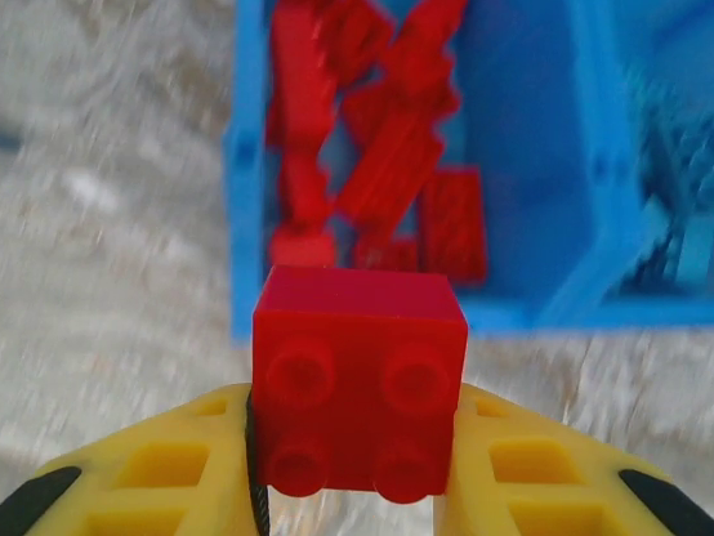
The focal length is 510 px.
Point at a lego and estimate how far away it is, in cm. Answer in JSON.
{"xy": [361, 349], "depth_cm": 7.6}
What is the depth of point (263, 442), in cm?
6.9
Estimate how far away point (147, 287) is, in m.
0.269
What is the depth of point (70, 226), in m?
0.268
